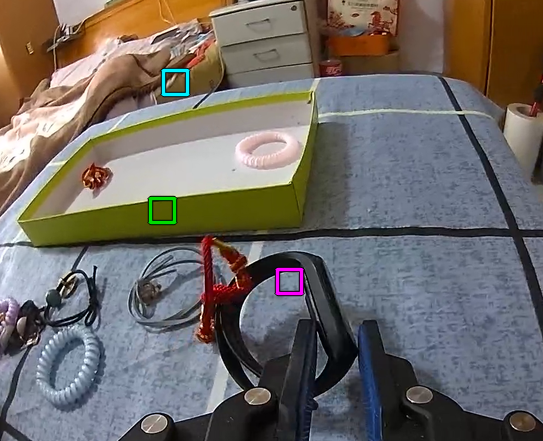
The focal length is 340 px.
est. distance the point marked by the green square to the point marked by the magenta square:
10 centimetres.
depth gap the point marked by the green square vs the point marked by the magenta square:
3 centimetres.
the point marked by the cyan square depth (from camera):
112 centimetres.
